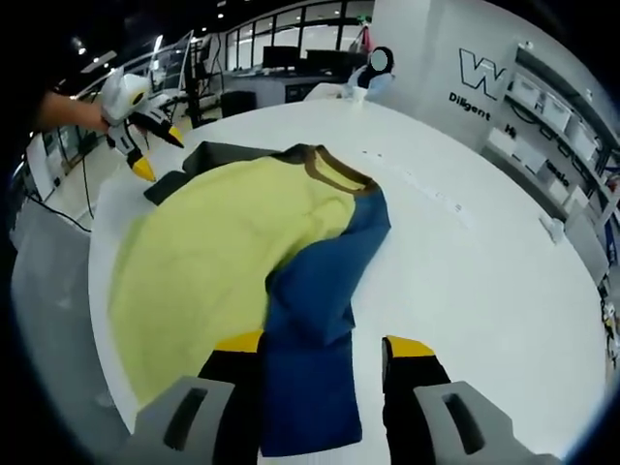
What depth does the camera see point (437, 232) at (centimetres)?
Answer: 28 cm
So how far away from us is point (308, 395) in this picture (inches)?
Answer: 5 in
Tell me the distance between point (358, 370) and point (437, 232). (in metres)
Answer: 0.23 m
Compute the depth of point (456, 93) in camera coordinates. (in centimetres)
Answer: 146 cm
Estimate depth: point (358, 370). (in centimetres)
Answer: 15 cm
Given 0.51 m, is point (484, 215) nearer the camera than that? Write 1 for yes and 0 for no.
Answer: 1
